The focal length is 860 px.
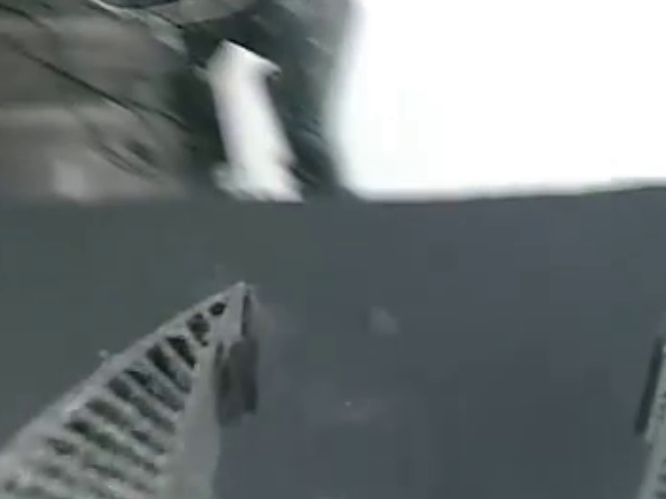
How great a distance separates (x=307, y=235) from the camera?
0.45 meters

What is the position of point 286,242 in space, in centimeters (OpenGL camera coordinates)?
(-2.4, 0.3, -44.2)

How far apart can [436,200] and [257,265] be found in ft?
0.36

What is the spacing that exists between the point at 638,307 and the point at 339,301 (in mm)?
160

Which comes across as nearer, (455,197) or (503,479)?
(503,479)

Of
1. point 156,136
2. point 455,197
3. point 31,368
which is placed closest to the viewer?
point 31,368

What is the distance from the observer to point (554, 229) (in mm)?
480

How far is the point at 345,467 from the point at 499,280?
0.13 metres

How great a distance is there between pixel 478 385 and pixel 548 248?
0.10m

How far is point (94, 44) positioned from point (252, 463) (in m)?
1.19

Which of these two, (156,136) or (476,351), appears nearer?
(476,351)

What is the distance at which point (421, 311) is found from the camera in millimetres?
436

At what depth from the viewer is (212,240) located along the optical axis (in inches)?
17.10

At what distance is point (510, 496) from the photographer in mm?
393

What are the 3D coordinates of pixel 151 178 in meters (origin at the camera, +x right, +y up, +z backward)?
(-0.274, 0.107, -1.295)

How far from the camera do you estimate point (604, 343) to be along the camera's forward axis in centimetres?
44.5

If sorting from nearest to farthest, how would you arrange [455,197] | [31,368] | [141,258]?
[31,368]
[141,258]
[455,197]

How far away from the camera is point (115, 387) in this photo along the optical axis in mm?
103

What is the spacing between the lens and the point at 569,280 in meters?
0.46

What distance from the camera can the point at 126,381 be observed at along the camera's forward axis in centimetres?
10.4

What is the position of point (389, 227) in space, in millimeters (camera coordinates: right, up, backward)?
(30, 12, -459)

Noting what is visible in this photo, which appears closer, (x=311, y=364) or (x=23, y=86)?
(x=311, y=364)

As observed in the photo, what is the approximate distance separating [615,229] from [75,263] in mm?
291
